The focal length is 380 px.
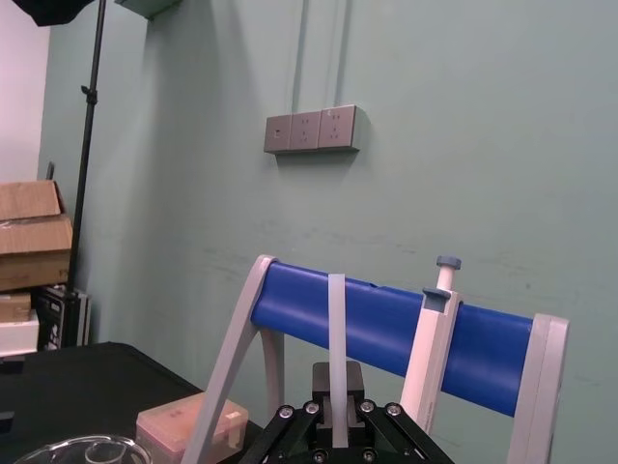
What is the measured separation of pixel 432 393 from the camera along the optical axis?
264mm

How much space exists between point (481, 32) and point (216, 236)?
0.82 metres

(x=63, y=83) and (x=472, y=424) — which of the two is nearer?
(x=472, y=424)

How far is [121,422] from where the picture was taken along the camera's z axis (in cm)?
53.9

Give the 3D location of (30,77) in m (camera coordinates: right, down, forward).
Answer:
(-1.695, -0.963, 2.261)

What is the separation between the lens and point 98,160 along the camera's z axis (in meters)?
1.73

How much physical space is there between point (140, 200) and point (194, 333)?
59.4 centimetres

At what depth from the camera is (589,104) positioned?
56.2cm

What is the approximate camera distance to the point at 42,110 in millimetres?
2330

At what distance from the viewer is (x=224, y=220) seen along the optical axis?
3.624ft

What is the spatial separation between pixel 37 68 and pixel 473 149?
2.68m

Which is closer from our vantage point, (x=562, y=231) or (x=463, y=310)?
(x=463, y=310)

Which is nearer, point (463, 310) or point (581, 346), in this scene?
point (463, 310)

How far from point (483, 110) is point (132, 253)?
1309 millimetres

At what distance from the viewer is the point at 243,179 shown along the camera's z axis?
1.06m

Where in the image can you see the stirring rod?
(337,359)

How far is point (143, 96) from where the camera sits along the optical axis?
147.8 cm

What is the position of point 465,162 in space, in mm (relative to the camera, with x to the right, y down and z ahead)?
(271, -134, 672)
